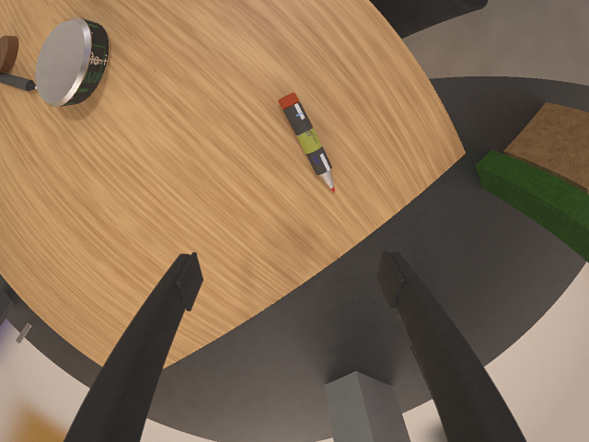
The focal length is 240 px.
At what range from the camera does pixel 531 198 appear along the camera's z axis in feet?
1.900

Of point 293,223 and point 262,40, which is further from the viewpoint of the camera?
point 293,223

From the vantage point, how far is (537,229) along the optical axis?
1.124 meters

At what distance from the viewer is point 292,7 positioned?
0.438ft

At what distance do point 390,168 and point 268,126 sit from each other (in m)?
0.114

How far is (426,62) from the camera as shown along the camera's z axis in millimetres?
389

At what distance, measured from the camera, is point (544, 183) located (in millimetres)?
529

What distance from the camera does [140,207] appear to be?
20.1 cm

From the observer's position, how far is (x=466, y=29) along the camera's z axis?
219 millimetres

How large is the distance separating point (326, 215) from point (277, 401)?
2391 mm

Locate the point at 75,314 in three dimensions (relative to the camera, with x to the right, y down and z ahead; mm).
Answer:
(-399, 170, 278)

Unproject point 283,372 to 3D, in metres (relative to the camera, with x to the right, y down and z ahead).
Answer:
(-0.080, 1.138, 1.535)

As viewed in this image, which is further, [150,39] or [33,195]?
[33,195]

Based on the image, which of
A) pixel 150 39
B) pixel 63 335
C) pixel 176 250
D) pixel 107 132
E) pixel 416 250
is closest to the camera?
pixel 150 39

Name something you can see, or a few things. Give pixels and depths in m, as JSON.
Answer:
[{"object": "marker", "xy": [307, 137], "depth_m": 0.171}, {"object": "can", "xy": [82, 70], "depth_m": 0.108}]

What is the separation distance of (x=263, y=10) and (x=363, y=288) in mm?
1213

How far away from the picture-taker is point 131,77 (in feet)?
0.477

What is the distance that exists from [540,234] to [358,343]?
1.697 metres
